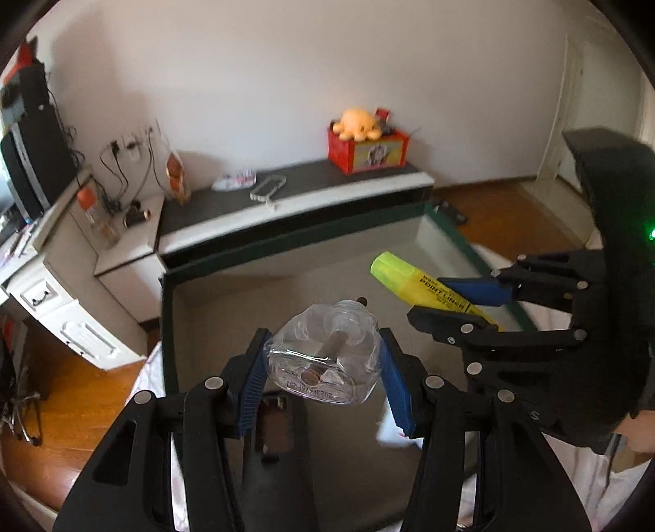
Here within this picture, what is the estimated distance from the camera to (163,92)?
2.082ft

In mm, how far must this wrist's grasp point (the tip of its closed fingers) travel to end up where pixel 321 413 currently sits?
83

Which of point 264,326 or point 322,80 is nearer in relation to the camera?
point 264,326

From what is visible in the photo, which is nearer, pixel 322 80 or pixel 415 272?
pixel 415 272

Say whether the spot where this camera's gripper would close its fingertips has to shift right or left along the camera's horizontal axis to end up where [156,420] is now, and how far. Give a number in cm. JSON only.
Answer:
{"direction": "left", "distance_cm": 5.2}

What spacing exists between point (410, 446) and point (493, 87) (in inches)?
78.69

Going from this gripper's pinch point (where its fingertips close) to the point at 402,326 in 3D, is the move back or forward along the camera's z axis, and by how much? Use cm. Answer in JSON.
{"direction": "forward", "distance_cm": 8.6}

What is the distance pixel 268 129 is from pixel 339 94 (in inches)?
13.85

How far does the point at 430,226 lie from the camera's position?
0.842 ft

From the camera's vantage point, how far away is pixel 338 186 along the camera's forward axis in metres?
0.95

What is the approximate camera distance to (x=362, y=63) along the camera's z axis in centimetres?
83.3

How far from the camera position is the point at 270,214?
2.759ft

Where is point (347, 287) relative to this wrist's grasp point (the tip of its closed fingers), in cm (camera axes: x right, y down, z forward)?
(2.6, -1.7, 11.5)

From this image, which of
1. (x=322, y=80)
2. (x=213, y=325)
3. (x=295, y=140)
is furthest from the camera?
(x=295, y=140)

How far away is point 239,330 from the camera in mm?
214

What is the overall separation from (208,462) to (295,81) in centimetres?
112.3

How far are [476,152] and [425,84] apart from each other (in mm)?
766

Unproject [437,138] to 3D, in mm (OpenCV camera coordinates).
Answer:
(707, -793, 1268)

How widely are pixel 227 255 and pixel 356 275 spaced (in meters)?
0.13

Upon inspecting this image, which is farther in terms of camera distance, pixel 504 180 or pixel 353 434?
pixel 504 180

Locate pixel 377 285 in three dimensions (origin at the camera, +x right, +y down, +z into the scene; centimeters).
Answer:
(5.6, 1.6, 24.9)

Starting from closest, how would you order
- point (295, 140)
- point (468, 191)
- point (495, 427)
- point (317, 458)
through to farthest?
point (495, 427) < point (317, 458) < point (295, 140) < point (468, 191)

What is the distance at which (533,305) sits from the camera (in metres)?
0.22

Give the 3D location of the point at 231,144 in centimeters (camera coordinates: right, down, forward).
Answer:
(-37.5, -52.1, 91.9)

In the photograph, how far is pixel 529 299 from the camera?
119 millimetres

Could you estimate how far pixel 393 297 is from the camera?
239 millimetres

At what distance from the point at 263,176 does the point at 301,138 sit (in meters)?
0.24
